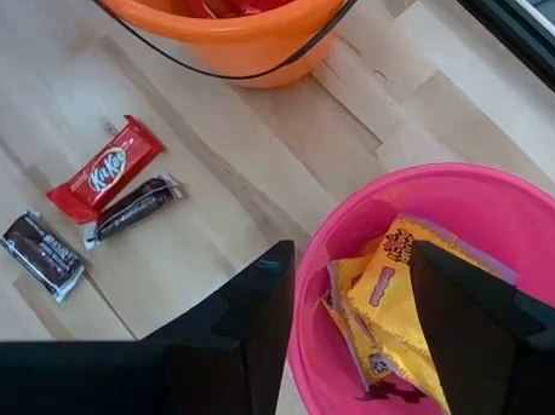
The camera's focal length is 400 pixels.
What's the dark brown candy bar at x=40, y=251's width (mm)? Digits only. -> 31
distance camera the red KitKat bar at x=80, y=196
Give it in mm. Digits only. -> 291
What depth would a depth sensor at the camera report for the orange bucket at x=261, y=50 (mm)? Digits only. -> 201
